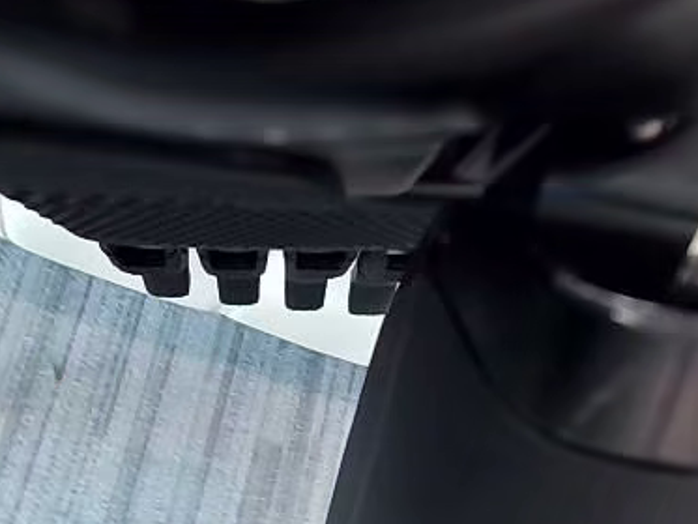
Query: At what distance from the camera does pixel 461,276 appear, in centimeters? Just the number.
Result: 5.5
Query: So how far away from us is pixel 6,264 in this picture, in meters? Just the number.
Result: 0.521
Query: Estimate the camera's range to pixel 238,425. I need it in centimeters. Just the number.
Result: 56.8
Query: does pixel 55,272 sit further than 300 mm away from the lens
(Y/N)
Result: Y.
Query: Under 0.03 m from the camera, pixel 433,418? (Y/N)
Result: N.
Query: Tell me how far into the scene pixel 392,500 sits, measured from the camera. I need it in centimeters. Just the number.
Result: 5.7
